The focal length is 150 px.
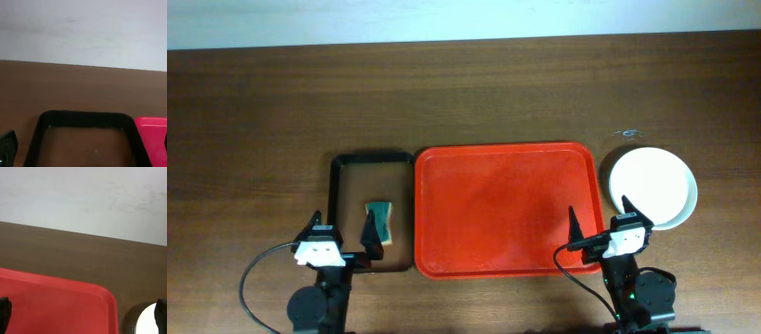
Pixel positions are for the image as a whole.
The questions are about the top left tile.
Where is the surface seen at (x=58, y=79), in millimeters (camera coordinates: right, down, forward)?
(-82, -13, 507)

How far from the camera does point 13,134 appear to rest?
0.096m

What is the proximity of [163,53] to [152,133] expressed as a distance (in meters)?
0.400

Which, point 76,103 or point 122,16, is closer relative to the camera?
point 76,103

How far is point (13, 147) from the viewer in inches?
3.70

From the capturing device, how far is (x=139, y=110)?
39.7 cm

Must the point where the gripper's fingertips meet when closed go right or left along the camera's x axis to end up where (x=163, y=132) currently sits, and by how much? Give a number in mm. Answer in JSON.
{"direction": "right", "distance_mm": 179}

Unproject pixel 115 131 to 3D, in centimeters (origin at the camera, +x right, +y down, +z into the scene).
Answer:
(6.9, 10.3, 32.1)

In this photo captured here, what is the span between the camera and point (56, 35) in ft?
1.851

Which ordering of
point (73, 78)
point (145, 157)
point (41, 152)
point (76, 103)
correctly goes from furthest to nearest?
1. point (73, 78)
2. point (76, 103)
3. point (41, 152)
4. point (145, 157)

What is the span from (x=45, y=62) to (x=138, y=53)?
1.235 feet

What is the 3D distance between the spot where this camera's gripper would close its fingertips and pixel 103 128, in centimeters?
24.3

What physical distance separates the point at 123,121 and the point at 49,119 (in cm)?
15.4

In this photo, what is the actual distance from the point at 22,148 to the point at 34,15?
43.9cm

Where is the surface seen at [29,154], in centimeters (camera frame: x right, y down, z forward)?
(-8.2, 10.6, 22.9)

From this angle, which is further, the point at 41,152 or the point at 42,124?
the point at 42,124

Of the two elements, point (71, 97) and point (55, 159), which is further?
point (71, 97)

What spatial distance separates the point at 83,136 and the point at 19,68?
37.5 cm

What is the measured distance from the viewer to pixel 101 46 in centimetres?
58.5

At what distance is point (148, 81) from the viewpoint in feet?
1.788

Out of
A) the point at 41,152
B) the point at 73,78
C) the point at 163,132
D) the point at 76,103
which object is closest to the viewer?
the point at 41,152

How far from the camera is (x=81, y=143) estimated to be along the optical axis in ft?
0.949

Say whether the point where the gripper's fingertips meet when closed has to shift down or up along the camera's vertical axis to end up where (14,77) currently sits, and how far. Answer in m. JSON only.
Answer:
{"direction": "up", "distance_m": 0.053}

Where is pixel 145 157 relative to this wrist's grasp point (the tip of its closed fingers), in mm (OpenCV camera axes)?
(95, 87, 143)

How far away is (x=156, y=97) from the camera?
458mm

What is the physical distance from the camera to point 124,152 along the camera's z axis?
27.8 cm

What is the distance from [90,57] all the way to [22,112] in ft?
1.148
